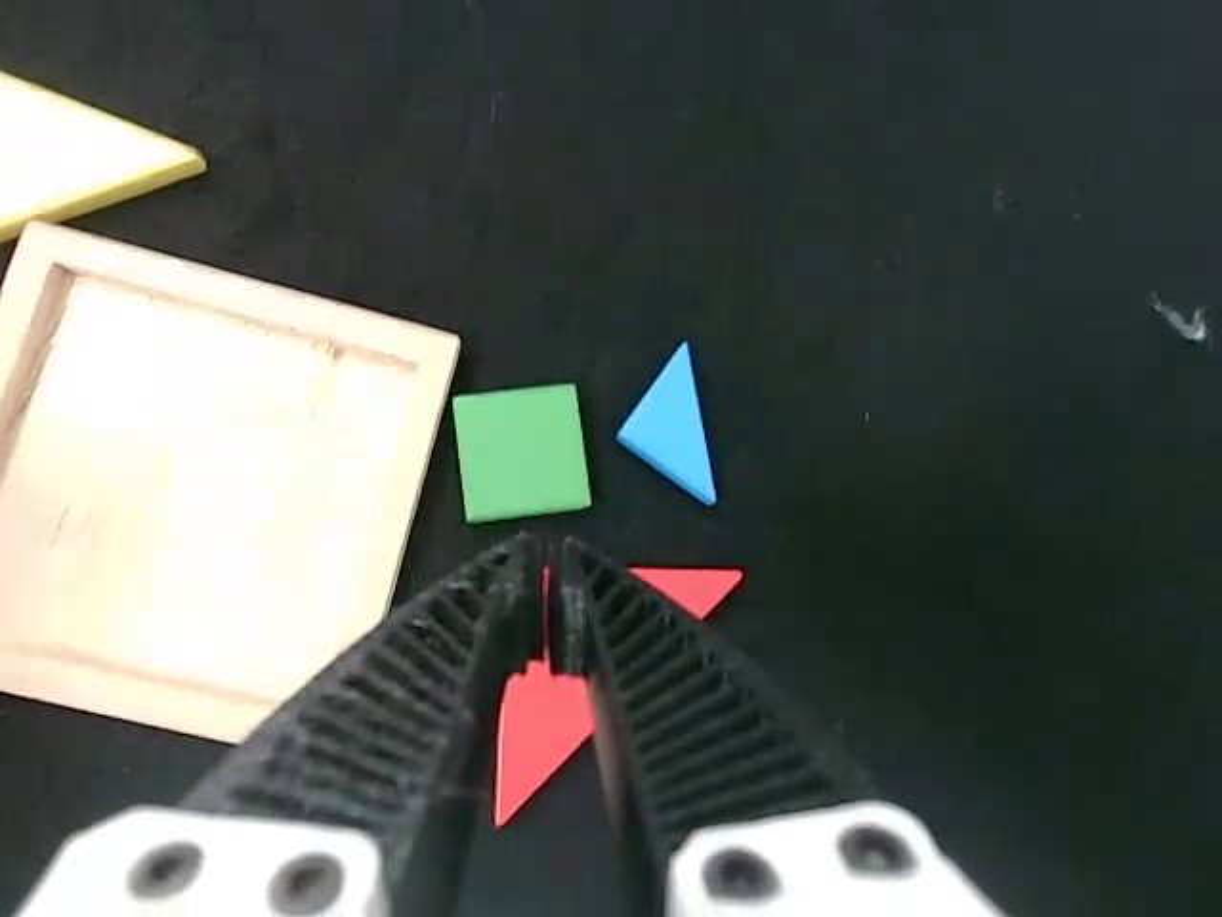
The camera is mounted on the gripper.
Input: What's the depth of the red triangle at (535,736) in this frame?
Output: 23.6 cm.
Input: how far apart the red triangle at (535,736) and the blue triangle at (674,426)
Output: 9.4 cm.
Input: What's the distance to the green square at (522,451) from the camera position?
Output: 24.3 cm.
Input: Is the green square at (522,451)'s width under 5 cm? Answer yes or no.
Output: Yes.
